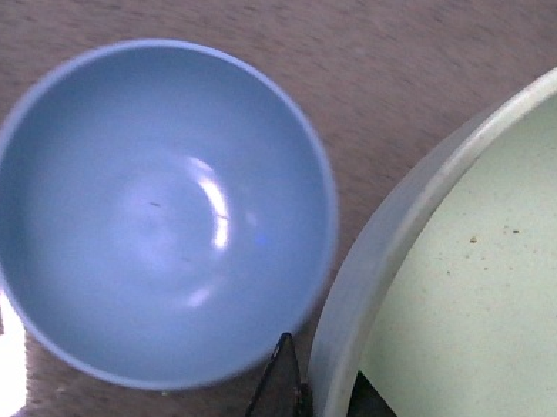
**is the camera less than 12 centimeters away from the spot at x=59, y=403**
No

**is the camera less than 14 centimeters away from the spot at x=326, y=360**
Yes

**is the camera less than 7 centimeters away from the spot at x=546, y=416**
No

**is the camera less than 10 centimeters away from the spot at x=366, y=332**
Yes

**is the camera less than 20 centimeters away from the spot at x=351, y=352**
Yes

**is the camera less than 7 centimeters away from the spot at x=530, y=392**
No

